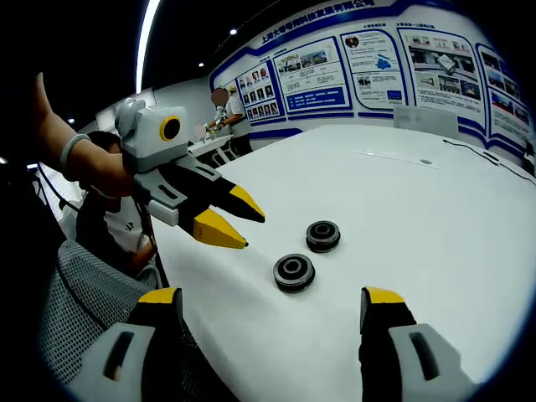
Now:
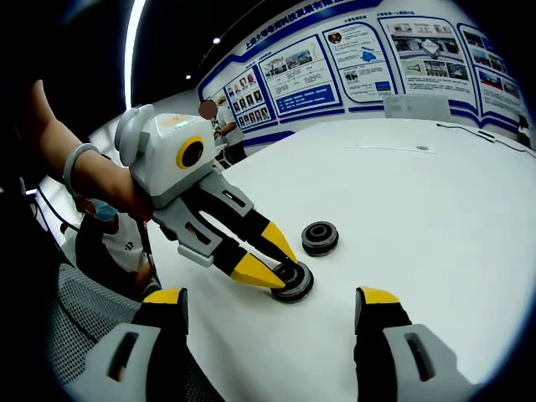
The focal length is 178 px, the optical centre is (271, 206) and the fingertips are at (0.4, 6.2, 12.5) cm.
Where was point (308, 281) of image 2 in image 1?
[311, 274]
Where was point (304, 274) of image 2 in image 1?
[307, 267]
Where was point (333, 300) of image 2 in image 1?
[334, 294]
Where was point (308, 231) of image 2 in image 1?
[313, 229]
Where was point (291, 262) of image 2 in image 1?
[296, 255]
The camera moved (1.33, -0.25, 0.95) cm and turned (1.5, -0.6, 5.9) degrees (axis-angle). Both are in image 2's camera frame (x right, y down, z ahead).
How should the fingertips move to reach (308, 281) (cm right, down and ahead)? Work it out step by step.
Match in image 1: (311, 274)
Lens distortion: small
Without the rotation = (311, 274) rotated by (-1.5, 0.6, -5.9) degrees = (320, 275)
Shift in x = 320 - 308 = 12 px
Pixels from centre = 320 - 271 = 49 px
Depth = (focal length * move right - pixels from centre * move ahead) / shift = (178 * 1.33 - 49 * 0.95) / 12 = (236.74 - 46.55) / 12 = 190.19 / 12 = 15.8 cm
Right of the camera: about 3.6 cm
Down from the camera: about 7.2 cm
Offset = (right, down, depth) - fingertips = (3.6, 7.2, 15.8) - (0.4, 6.2, 12.5) = (3.2, 1.0, 3.3) cm
Between the fingers? no
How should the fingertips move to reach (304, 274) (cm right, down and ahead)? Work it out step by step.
Match in image 1: (307, 267)
Lens distortion: small
Without the rotation = (307, 267) rotated by (-1.5, 0.6, -5.9) degrees = (316, 268)
Shift in x = 316 - 304 = 12 px
Pixels from centre = 316 - 271 = 45 px
Depth = (focal length * move right - pixels from centre * move ahead) / shift = (178 * 1.33 - 45 * 0.95) / 12 = (236.74 - 42.75) / 12 = 193.99 / 12 = 16.2 cm
Right of the camera: about 3.2 cm
Down from the camera: about 6.6 cm
Offset = (right, down, depth) - fingertips = (3.2, 6.6, 16.2) - (0.4, 6.2, 12.5) = (2.8, 0.4, 3.7) cm
Between the fingers? no
